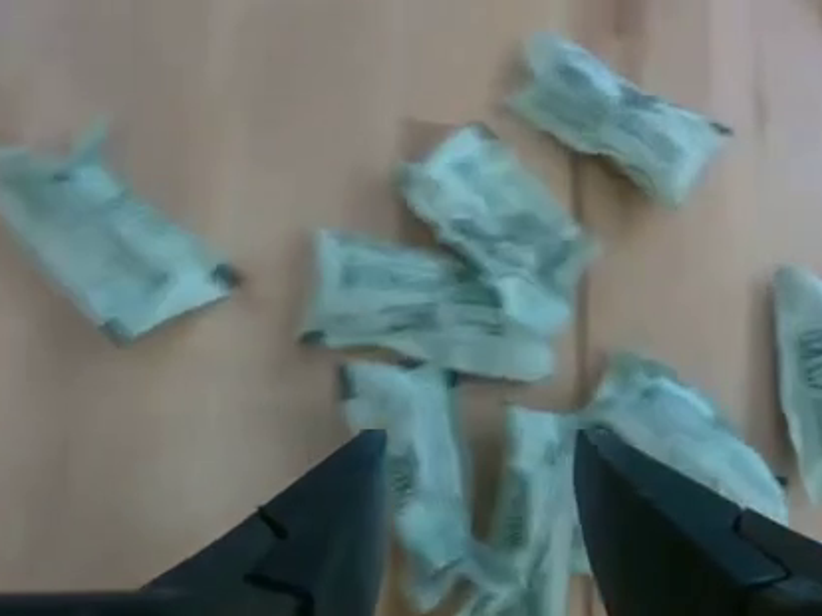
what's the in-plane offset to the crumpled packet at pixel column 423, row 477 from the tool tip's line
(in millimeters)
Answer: Left: 12 millimetres, down: 13 millimetres.
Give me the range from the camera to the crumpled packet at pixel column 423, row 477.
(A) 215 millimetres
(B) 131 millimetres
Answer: B
